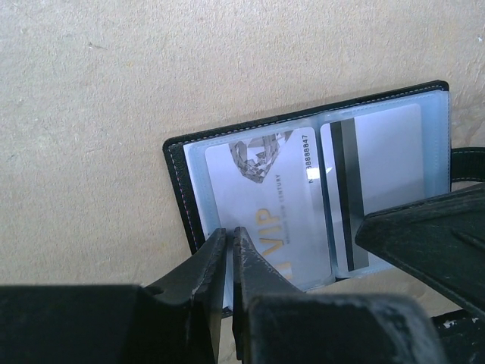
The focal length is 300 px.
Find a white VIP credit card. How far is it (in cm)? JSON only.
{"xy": [273, 205], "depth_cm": 15.2}
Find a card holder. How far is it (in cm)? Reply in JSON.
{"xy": [176, 178], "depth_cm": 14.5}
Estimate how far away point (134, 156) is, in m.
0.144
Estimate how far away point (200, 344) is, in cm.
6.4
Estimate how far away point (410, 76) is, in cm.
16.6
